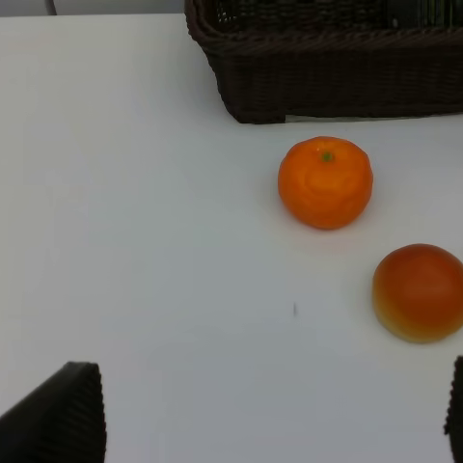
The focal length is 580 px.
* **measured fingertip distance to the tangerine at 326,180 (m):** 0.299
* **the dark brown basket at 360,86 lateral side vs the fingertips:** right
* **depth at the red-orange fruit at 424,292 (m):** 0.355
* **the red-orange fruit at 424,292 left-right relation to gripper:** right
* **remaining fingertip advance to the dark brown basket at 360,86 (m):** 0.376
